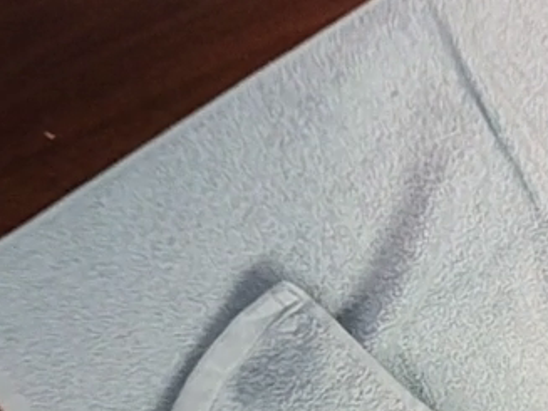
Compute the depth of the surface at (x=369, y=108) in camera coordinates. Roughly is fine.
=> 0.28m from the camera.
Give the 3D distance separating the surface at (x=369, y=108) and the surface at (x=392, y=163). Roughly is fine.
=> That's roughly 0.03m.
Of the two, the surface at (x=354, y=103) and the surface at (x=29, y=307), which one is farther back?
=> It's the surface at (x=354, y=103).
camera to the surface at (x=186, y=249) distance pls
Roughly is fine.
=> The depth is 0.25m.
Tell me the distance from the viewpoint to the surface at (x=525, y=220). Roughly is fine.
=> 0.29m.
